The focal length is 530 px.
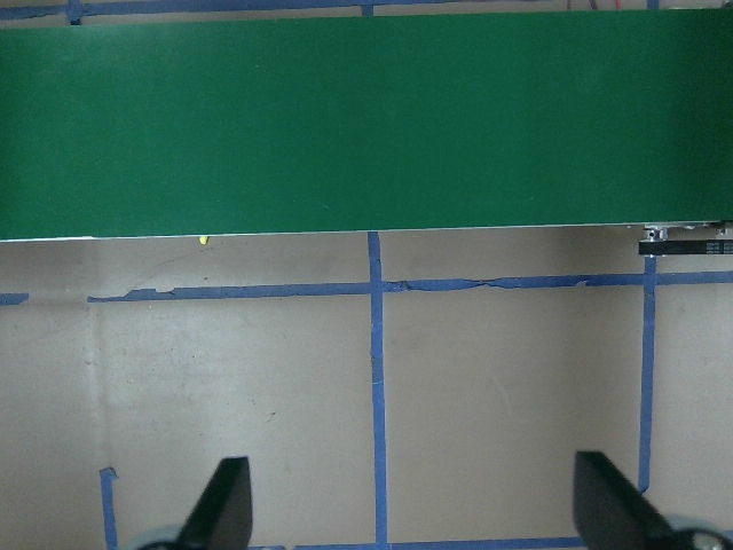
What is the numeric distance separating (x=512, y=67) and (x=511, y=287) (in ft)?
0.60

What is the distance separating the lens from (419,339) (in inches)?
18.48

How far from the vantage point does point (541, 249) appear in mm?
461

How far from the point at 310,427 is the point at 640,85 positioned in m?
0.38

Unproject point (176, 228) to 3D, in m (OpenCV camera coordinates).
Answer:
(-0.141, -0.033, 0.386)

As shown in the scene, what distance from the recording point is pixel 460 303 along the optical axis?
0.47 m

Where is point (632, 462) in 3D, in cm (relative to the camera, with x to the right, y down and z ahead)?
(23.8, 17.2, 48.2)

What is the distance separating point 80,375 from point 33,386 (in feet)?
0.15

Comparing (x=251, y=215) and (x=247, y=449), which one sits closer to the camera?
(x=251, y=215)

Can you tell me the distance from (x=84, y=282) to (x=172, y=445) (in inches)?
6.48

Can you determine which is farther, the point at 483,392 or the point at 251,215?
the point at 483,392

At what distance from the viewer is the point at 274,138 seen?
1.252 feet

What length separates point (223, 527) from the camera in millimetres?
120

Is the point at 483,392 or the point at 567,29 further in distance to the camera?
the point at 483,392

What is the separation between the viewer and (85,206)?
384 millimetres

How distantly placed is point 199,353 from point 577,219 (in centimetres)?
33.3

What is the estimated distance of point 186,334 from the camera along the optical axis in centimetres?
46.8

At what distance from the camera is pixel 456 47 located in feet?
1.24

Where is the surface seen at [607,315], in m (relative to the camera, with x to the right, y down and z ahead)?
(0.209, 0.037, 0.468)

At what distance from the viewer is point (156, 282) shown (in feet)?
1.52

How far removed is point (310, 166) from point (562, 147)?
18.3cm
